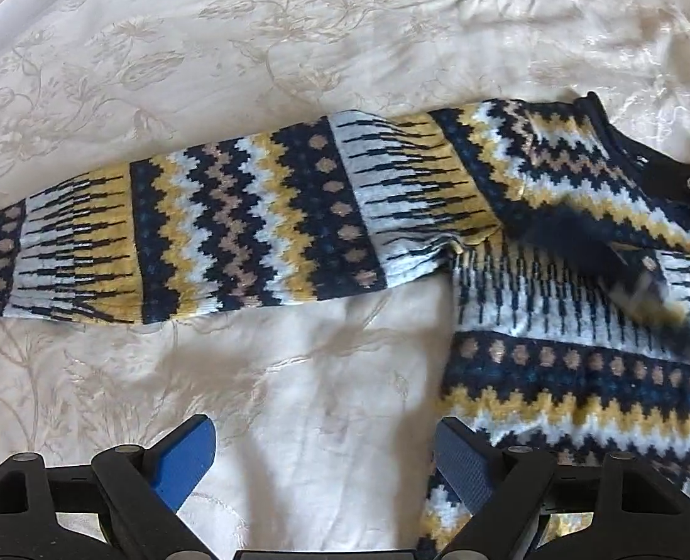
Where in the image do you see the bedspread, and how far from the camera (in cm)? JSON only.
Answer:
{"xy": [267, 25], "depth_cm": 36.9}

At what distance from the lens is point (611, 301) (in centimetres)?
25.7

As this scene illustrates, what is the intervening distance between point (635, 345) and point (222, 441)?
241mm

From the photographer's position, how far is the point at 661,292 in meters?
0.255

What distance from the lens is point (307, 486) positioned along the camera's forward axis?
0.666 ft

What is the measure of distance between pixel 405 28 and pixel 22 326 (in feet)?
1.236

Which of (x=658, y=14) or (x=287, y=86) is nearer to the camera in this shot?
(x=287, y=86)

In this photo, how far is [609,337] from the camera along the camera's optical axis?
245 millimetres

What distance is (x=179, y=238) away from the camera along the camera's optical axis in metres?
0.264

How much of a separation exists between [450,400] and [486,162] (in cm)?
16.8

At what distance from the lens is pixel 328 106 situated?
320mm

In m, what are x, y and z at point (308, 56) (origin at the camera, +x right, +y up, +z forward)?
(-0.028, 0.182, 0.348)

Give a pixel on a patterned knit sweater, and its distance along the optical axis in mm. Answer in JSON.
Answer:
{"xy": [582, 401], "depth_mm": 224}

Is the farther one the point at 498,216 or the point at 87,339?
the point at 498,216

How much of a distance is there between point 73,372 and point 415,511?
0.187m

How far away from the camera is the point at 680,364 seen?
9.30 inches

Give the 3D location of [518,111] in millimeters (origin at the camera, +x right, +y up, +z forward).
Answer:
(131, 130, 323)

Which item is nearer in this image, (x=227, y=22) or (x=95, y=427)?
(x=95, y=427)

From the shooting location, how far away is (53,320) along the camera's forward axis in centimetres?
22.2
